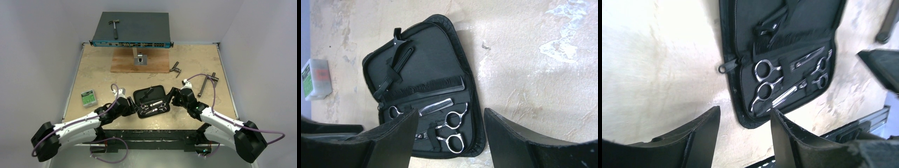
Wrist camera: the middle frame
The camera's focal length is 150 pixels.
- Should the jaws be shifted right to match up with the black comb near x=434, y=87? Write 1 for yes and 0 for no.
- 0
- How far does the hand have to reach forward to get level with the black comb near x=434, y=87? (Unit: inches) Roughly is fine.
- Close to 3 inches.
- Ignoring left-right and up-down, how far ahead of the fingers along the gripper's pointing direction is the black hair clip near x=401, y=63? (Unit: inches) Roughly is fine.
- The black hair clip near x=401, y=63: 4 inches.
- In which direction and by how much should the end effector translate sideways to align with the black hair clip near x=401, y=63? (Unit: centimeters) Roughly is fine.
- Maybe 8 centimeters to the left.
